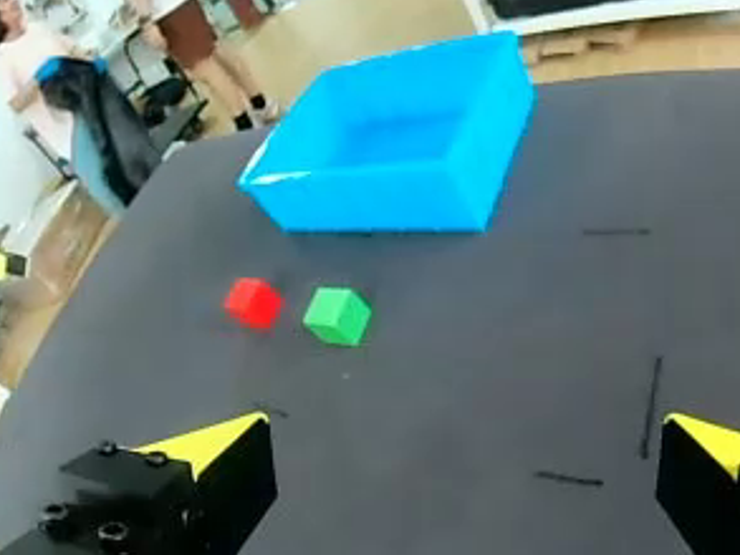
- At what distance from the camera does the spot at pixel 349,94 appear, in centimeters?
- 53.3 cm
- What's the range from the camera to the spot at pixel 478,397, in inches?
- 12.0 in
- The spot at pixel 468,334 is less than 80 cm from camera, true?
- Yes
